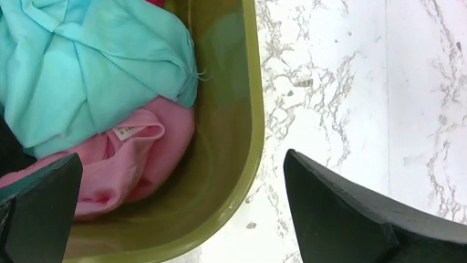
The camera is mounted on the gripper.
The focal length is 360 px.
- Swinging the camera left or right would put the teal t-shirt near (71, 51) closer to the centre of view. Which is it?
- Left.
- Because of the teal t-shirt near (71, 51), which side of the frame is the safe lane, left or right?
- Right.
